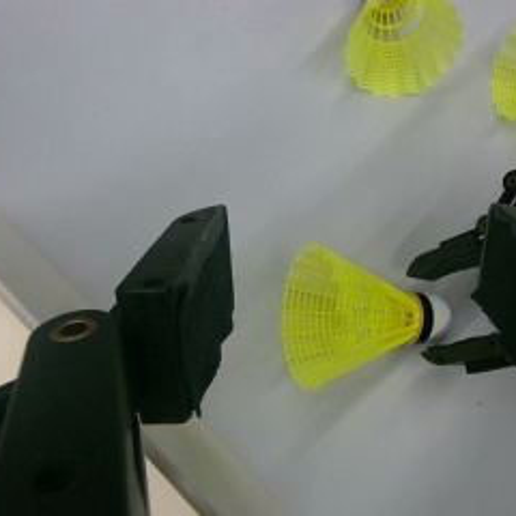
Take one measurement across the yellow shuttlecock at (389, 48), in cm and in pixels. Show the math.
Actual span ≈ 6.3 cm
Opposite edges: (347, 48), (459, 48)
Span in the image = 459 - 347 = 112 px
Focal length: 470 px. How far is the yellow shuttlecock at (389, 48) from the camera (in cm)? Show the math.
Depth = focal length · actual span / span in the image = 470 · 6.3 / 112 = 26.4 cm
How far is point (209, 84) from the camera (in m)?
0.268
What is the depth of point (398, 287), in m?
0.254
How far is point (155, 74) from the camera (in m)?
0.265
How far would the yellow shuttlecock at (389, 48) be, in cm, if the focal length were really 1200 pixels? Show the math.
Depth = focal length · actual span / span in the image = 1200 · 6.3 / 112 = 67.5 cm
